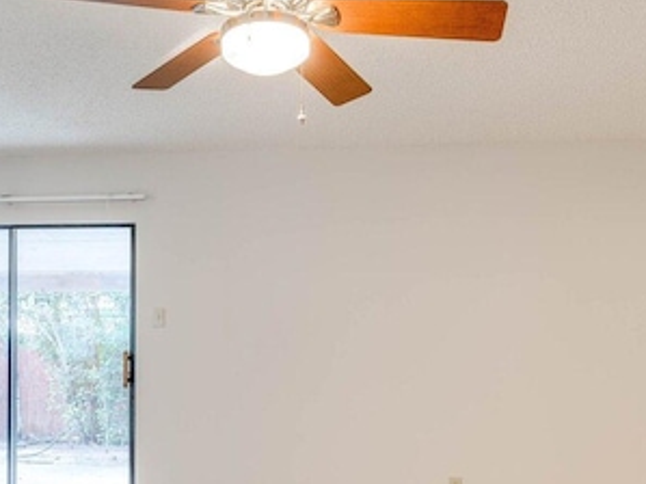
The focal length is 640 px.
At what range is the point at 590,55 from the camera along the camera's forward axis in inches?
119

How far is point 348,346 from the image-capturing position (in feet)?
13.9

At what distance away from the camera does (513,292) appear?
14.0 ft

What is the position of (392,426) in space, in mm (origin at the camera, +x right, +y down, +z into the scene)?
(447, 1222, 4142)

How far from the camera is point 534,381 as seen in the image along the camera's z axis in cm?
418

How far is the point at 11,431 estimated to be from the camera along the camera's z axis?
422 centimetres

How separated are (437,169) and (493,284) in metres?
0.83

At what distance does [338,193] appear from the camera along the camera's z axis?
439cm

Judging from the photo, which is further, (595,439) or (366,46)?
(595,439)

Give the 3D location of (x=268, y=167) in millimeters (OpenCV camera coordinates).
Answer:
(-377, -474, 4414)

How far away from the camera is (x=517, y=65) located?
3.12m

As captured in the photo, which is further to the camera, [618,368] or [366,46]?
[618,368]

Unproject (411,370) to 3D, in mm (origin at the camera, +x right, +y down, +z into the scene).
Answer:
(570, 857, 4200)

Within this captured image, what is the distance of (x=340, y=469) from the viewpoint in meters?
4.10

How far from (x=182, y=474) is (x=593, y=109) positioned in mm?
3284

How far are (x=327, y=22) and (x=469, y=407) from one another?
2.89m

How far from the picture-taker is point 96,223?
4389 mm

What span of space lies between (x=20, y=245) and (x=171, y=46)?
2361mm

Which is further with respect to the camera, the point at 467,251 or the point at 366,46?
the point at 467,251

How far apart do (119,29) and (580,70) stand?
2031 mm

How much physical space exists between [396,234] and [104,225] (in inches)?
78.5
